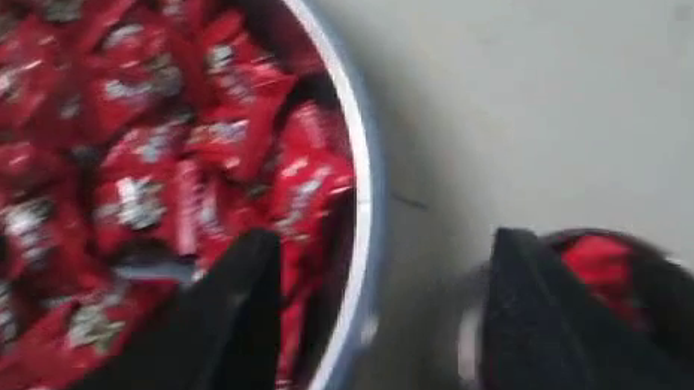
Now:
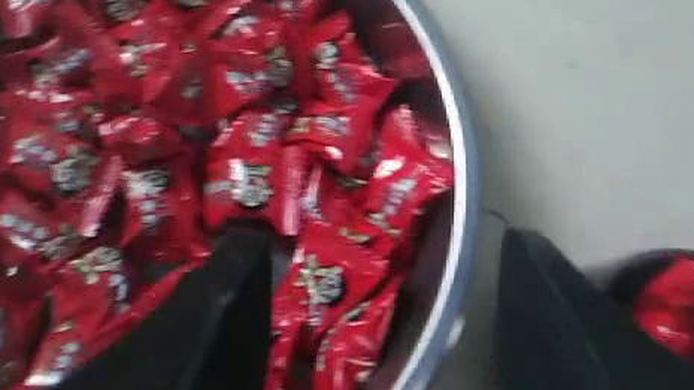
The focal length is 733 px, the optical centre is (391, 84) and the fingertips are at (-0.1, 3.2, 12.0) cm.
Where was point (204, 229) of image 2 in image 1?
[96, 256]
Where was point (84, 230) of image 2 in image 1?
out of view
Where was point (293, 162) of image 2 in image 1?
[188, 175]
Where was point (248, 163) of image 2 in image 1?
[138, 182]
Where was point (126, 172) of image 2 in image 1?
[5, 206]
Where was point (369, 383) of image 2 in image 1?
out of view
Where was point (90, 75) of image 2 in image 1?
out of view
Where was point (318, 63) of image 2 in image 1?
[210, 68]
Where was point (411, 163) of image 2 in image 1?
[315, 163]
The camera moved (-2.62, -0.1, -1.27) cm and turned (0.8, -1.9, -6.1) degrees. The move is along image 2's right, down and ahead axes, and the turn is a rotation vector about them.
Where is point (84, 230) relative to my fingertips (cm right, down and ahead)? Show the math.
In image 1: out of view, so can't triangulate
Estimated depth ≈ 23.2 cm
Right of the camera = (x - centre x) · depth / focal length = (84 - 391) · 23.2 / 733 = -9.7 cm
Down from the camera = (y - centre y) · depth / focal length = (230 - 84) · 23.2 / 733 = 4.6 cm
Offset = (right, down, depth) - fingertips = (-9.7, 4.6, 23.2) - (-0.1, 3.2, 12.0) = (-9.6, 1.4, 11.2) cm
If I closed now, would that point be between the fingertips? no
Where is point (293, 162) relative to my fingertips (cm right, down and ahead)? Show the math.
In image 1: (188, 175)
Lens distortion: small
Corrected for the turn = (188, 175) rotated by (-0.8, 1.9, 6.1) degrees = (205, 164)
Parallax in x = 205 - 293 = -88 px
Pixels from centre = 205 - 391 = -186 px
Depth = (focal length · move right - pixels from centre · move ahead) / parallax = (733 · (-2.62) - (-186) · (-1.27)) / (-88) = (-1920.46 - 236.22) / (-88) = -2156.68 / (-88) = 24.5 cm
Right of the camera = (x - centre x) · depth / focal length = (293 - 391) · 24.5 / 733 = -3.3 cm
Down from the camera = (y - centre y) · depth / focal length = (162 - 84) · 24.5 / 733 = 2.6 cm
Offset = (right, down, depth) - fingertips = (-3.3, 2.6, 24.5) - (-0.1, 3.2, 12.0) = (-3.2, -0.6, 12.5) cm
If I closed now, would that point be between the fingertips? no
